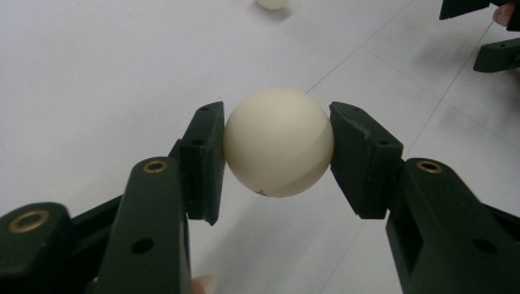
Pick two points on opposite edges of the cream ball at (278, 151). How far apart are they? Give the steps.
Real size ≈ 4.3 cm
Edges: (278, 88), (278, 196)
Size in the image = 196 − 88 = 108 px
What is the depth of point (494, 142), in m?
0.231
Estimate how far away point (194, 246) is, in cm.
14.3
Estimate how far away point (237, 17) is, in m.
0.257
